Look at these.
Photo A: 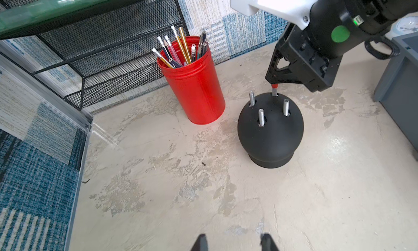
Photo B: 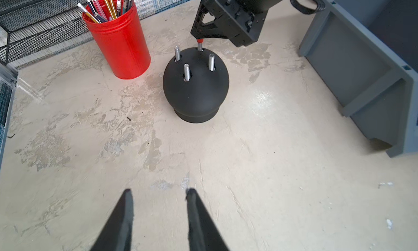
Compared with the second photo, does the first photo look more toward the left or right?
left
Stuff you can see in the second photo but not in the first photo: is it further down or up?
down
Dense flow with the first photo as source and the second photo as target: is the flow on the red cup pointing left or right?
left
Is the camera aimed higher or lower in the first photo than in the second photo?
higher
